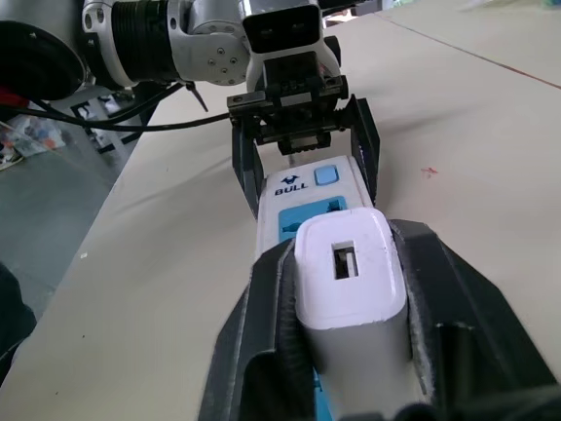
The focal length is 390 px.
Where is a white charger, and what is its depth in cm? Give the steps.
Pixel: (352, 296)
Edge pixels: (301, 322), (406, 309)
Size in the image = √((406 − 301)² + (322 − 309)²) = 106 px
Physical size ≈ 2.0 cm
Distance = focal length × physical size / size in the image = 390 × 2.0 / 106 = 7.4 cm
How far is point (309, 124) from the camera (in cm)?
25.5
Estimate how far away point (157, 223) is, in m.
0.301
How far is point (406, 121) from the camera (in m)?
0.321
